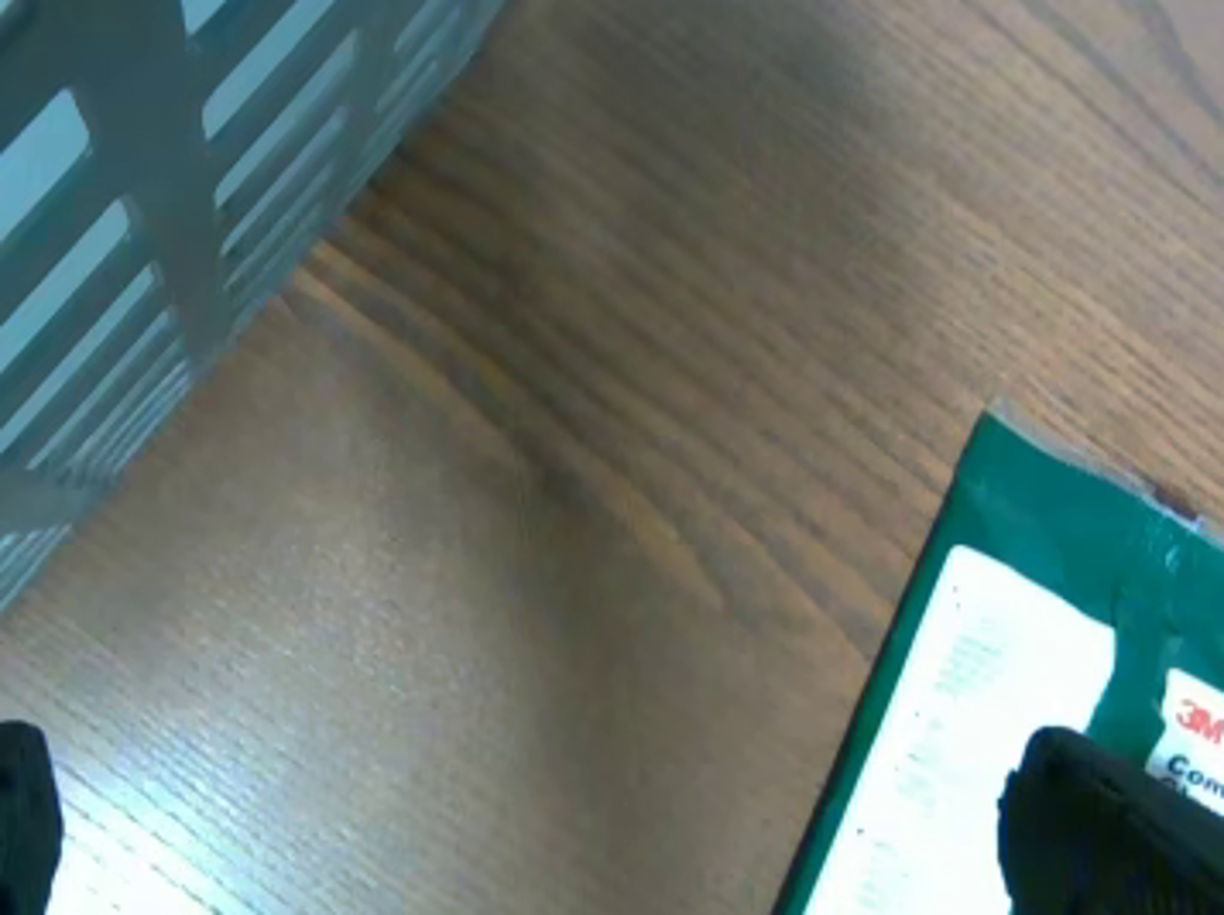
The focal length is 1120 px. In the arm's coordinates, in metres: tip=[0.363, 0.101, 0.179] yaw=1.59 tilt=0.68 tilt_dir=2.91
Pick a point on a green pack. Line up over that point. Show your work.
Green pack: pixel (1088, 618)
Going straight down, the gripper lands at: (368, 680)
Error right in the image ≈ 0.195 m
Error up in the image ≈ 0.016 m
Image right, in the arm's axes = (cos(yaw), sin(yaw)) = (cos(1.59), sin(1.59)) = (-0.019, 1.000)
Image up, in the arm's axes = (-sin(yaw), cos(yaw)) = (-1.000, -0.019)
Move = error right · image right + error up · image up = 0.195 · (-0.019, 1.000) + 0.016 · (-1.000, -0.019) = (-0.020, 0.195) m
New position = tip + move = (0.363, 0.101) + (-0.020, 0.195) = (0.343, 0.296) m
Distance to move = √((-0.020)² + 0.195²) = 0.196 m
Lined up before moving (within 0.02 m)? 0.196 ≥ 0.02, so no
